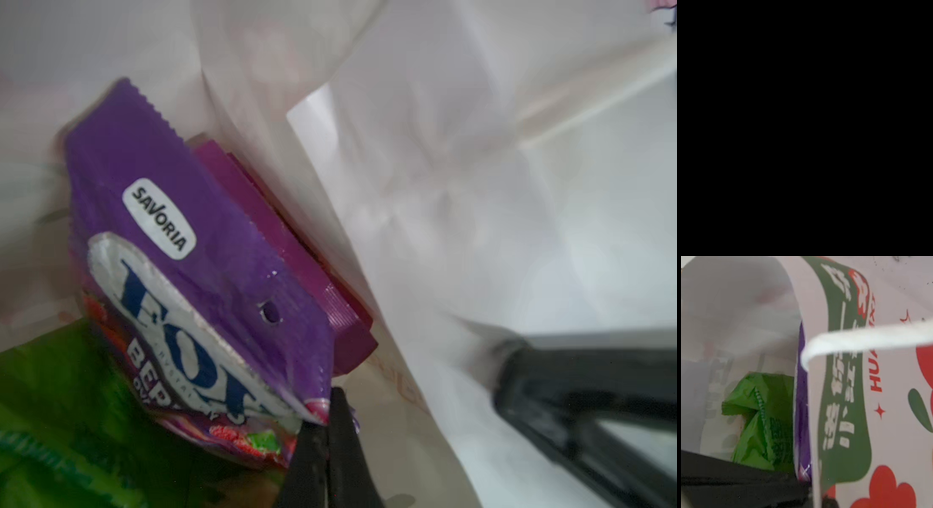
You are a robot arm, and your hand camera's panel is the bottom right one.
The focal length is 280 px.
Looking at this photo, what's the depth of the point at (831, 284)?
a. 12.4 inches b. 5.0 inches c. 3.1 inches d. 7.8 inches
Answer: b. 5.0 inches
Give the 3D distance separating the point at (928, 496) and the point at (759, 491).
a. 3.3 inches b. 6.4 inches c. 1.7 inches d. 12.6 inches
Answer: a. 3.3 inches
How much distance separates the camera from the point at (852, 298)?
a. 2.8 inches b. 5.3 inches c. 10.1 inches d. 19.1 inches
Answer: b. 5.3 inches
which is nearer, the point at (759, 491) or the point at (921, 419)
a. the point at (759, 491) b. the point at (921, 419)
Answer: a. the point at (759, 491)
What's the camera depth reading for the point at (928, 496)?
a. 10.4 inches b. 5.7 inches c. 3.1 inches
Answer: b. 5.7 inches
How far into the scene is the point at (866, 397), counting from the camera?
a. 5.1 inches b. 9.1 inches
Answer: a. 5.1 inches
